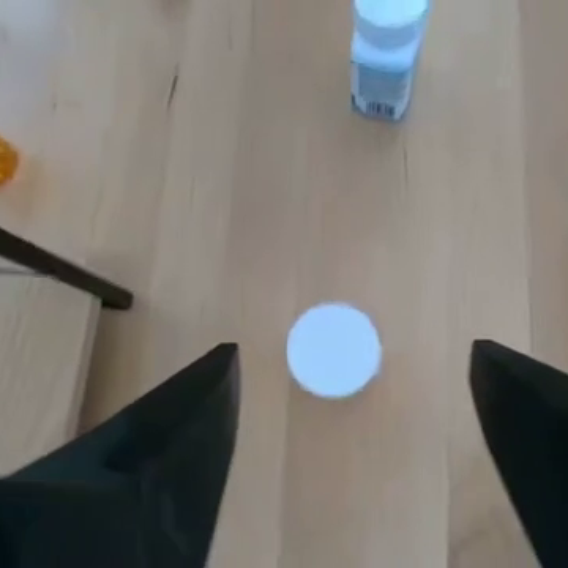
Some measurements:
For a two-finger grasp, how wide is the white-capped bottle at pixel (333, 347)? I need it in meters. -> About 0.045 m
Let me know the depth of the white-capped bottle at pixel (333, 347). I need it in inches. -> About 9.5 in
